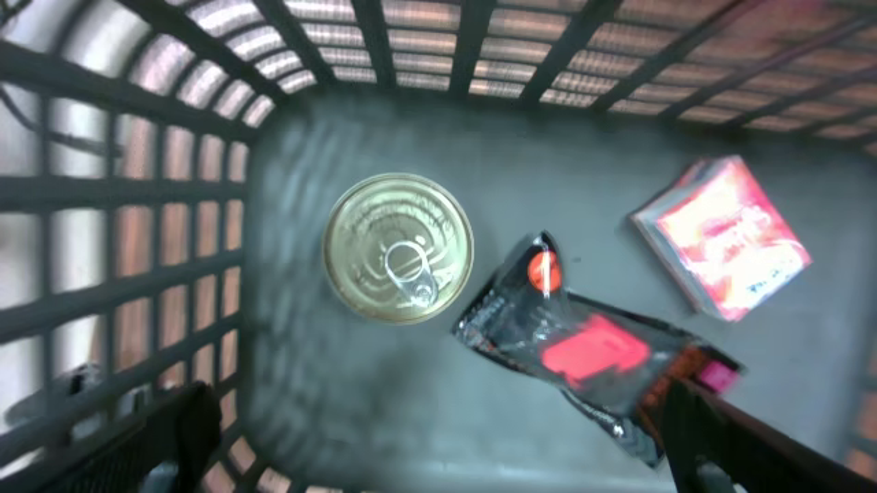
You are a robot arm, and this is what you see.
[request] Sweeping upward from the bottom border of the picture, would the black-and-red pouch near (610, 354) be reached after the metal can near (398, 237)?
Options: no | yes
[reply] no
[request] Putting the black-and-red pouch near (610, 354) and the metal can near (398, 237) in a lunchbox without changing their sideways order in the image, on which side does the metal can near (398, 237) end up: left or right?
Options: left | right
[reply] left
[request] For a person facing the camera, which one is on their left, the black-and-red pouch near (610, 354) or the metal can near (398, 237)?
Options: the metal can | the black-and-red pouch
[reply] the black-and-red pouch
